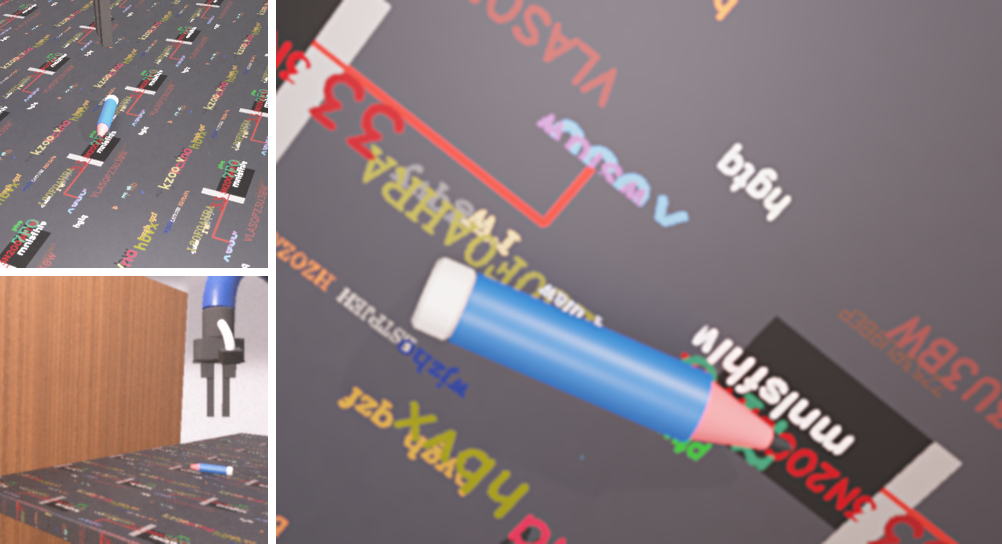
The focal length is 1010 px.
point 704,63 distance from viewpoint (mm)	205
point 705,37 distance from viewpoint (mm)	204
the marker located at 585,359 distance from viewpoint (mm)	211
